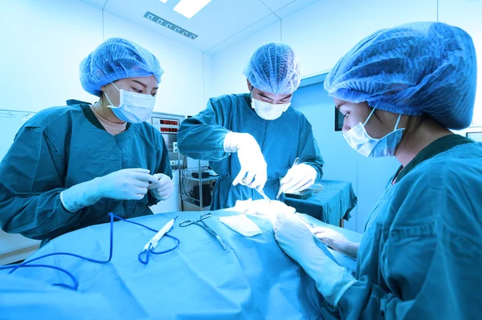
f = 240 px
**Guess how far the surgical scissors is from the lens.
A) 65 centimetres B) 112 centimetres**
A

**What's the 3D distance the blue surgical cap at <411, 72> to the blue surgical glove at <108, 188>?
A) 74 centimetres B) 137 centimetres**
A

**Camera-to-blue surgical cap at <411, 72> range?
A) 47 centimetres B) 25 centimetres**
A

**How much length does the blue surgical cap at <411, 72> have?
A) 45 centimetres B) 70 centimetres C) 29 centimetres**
C

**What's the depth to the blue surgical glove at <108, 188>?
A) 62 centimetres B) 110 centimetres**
A

